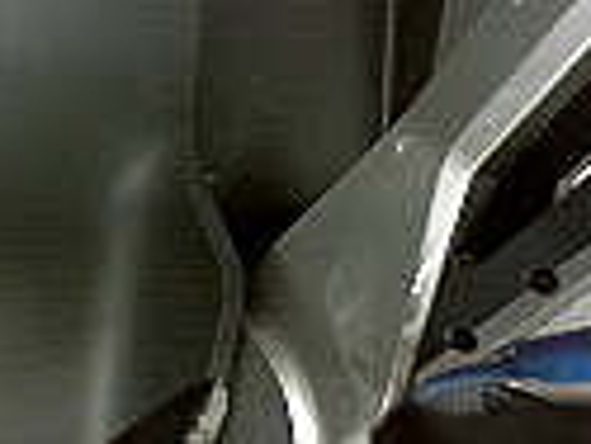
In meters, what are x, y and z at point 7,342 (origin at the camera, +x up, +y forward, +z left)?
(-0.044, 0.147, 0.106)

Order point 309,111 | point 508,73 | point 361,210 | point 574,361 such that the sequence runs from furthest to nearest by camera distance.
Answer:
point 309,111 > point 361,210 > point 508,73 > point 574,361

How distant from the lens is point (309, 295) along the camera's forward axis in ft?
0.534

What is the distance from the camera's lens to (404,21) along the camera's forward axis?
316 mm

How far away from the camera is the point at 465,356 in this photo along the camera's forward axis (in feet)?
0.464

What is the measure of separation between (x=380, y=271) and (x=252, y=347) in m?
0.060

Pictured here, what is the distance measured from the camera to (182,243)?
16.7cm

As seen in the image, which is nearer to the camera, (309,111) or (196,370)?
(196,370)

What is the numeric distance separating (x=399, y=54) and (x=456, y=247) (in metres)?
0.216

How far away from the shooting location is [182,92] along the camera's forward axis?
17.7cm

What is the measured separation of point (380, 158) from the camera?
6.18 inches

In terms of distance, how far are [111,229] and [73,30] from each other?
73 mm

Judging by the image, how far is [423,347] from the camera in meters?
0.146

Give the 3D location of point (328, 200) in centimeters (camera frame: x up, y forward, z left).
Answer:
(0.8, 16.4, -1.2)

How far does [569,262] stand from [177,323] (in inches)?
5.37

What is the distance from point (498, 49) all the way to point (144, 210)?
0.136 m

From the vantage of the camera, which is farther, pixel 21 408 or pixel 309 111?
pixel 309 111

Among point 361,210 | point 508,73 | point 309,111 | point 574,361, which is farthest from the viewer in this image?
point 309,111

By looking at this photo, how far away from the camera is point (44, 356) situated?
15.7 cm

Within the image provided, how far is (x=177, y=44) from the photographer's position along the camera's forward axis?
6.78 inches

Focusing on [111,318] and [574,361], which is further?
[111,318]

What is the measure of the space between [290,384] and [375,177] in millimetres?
84

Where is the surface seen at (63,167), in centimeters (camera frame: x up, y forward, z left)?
(2.0, 14.9, 8.5)
